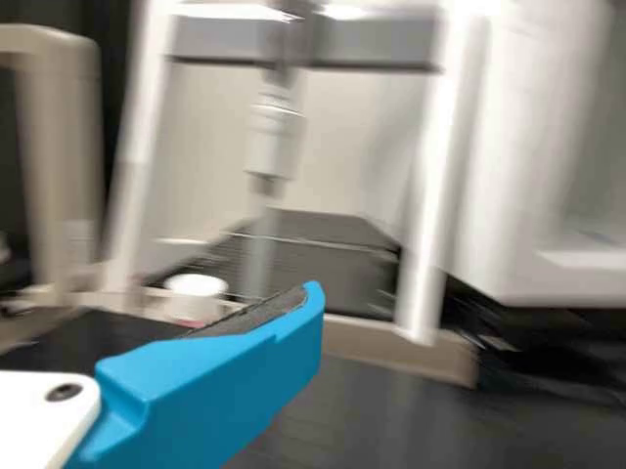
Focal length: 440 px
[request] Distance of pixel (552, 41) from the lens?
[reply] 281 millimetres.
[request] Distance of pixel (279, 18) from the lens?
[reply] 358 millimetres.
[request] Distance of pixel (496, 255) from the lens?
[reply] 315 millimetres.
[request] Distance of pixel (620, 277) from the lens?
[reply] 317 millimetres.
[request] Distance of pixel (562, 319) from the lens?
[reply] 344 millimetres.
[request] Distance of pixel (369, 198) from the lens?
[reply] 636 millimetres.
